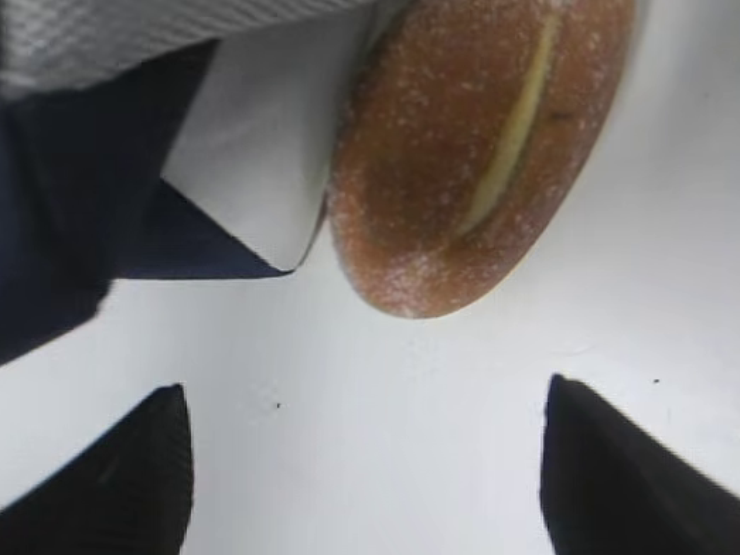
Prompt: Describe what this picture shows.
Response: A brown, bread-like oval with a pale split along it lies on a white surface beside dark blue and white material, with two dark gripper fingers at the bottom edge.

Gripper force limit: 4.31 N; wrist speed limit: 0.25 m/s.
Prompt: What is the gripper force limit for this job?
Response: The gripper force limit is 4.31 N.

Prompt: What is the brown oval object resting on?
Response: It is resting on a plain white surface.

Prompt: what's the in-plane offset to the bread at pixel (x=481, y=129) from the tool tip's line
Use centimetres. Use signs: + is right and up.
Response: +3.0, +3.7

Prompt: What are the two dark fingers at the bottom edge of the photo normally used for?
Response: Gripping and picking up objects

